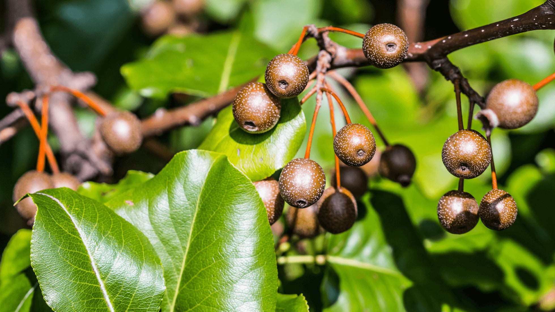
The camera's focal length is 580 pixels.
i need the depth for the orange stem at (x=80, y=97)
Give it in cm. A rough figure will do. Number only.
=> 14
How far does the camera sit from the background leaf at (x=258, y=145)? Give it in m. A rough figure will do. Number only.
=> 0.11
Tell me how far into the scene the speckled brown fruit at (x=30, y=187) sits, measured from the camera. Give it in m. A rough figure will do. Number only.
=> 0.13
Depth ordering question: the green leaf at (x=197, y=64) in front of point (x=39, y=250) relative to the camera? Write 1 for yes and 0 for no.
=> 0
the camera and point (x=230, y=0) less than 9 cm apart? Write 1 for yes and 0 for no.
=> 0
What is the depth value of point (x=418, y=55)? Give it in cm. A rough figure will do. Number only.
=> 11
